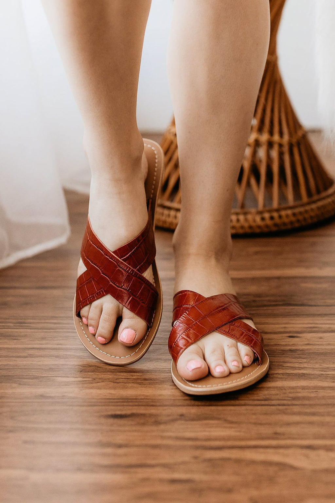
Can you tell how far the brown leather sandal at (123, 275) is from the camera in inches? Answer in a sentence.
The z-distance from the camera to the brown leather sandal at (123, 275) is 26.8 in.
what is distance of the spot at (18, 146) to the camera
[inches] Answer in a sentence.
The depth of the spot at (18, 146) is 35.6 in.
Depth of the spot at (20, 288) from the viewer in inches? Answer in a sentence.
From the lens, the spot at (20, 288) is about 33.6 in away.
